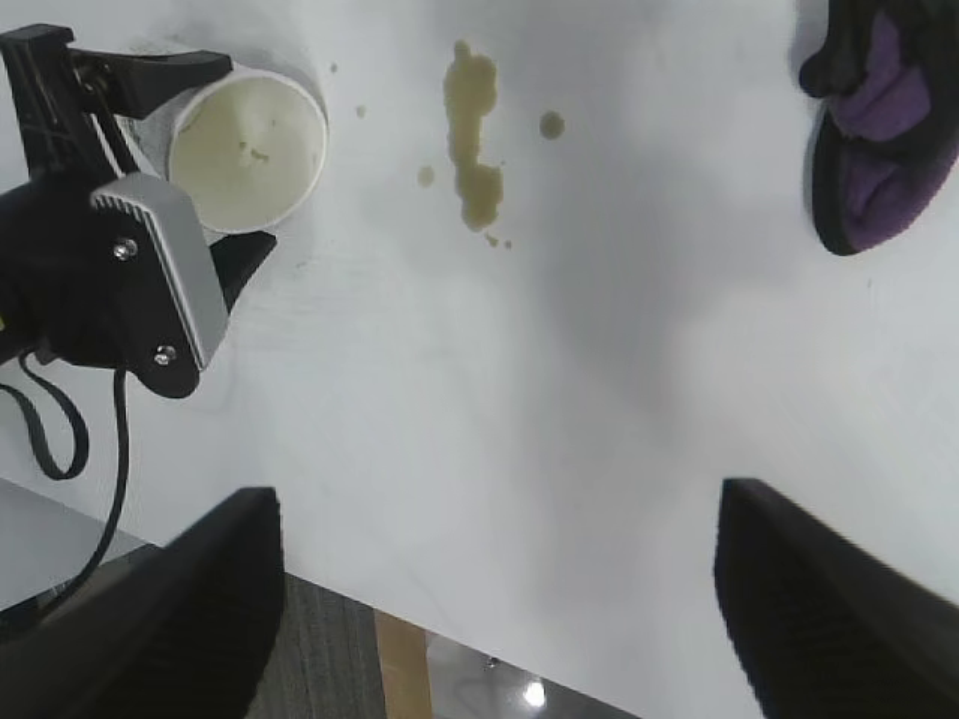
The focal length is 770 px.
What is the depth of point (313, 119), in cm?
41.4
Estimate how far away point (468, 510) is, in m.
0.404
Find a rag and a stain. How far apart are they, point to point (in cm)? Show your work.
Rag: at (884, 122), depth ≈ 22.5 cm
Stain: at (477, 150), depth ≈ 36.2 cm
Gap across the image ≈ 12.2 cm
Depth gap = 36.2 − 22.5 = 13.7 cm
Straight-line distance = √(gap across the image² + depth gap²) = √(12.2² + 13.7²) = 18.3 cm
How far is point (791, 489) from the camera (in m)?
0.308
